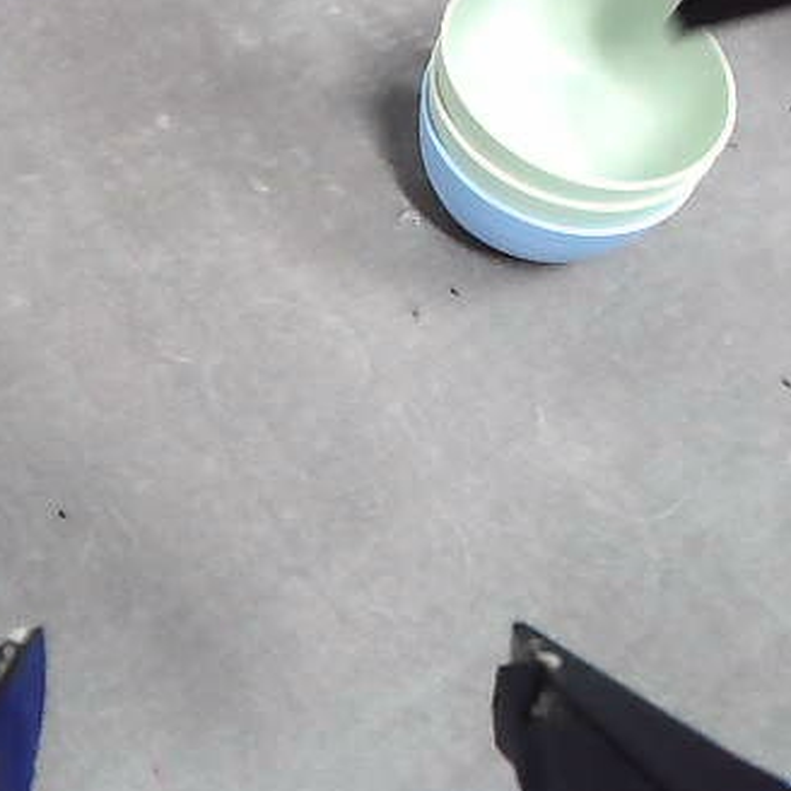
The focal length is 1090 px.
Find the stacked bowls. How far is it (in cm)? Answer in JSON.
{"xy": [575, 104], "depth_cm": 54.7}
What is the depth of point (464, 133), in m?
0.480
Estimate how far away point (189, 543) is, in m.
0.449
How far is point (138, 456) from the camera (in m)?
0.463
